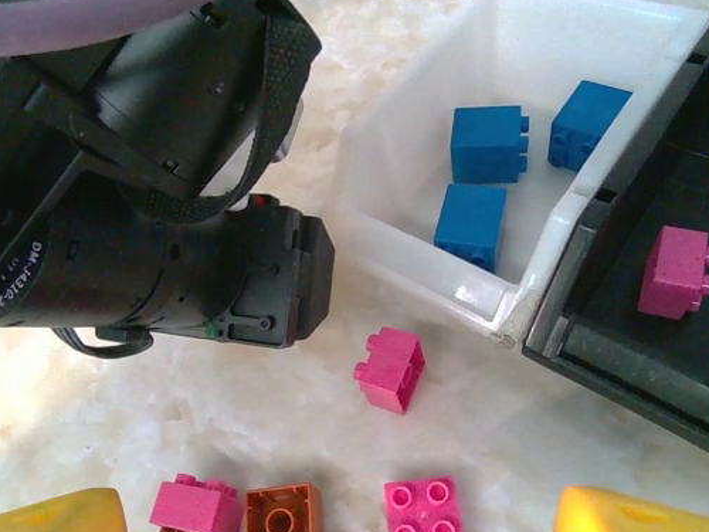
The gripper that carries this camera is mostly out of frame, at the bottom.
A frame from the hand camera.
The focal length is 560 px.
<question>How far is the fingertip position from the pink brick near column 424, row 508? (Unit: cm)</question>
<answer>16.1</answer>
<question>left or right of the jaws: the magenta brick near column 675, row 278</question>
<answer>right</answer>
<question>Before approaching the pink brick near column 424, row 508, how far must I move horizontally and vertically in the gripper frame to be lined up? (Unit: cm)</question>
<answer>3.7 to the right; 11.1 down</answer>
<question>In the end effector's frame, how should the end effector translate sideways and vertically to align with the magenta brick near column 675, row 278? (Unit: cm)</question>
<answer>15.2 to the right; 2.5 down</answer>
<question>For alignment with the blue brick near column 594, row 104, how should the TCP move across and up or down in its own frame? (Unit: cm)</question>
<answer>14.4 to the right; 3.9 up</answer>
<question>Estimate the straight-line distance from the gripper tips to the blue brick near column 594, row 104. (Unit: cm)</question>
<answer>29.7</answer>
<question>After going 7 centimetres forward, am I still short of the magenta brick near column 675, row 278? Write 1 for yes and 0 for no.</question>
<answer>1</answer>
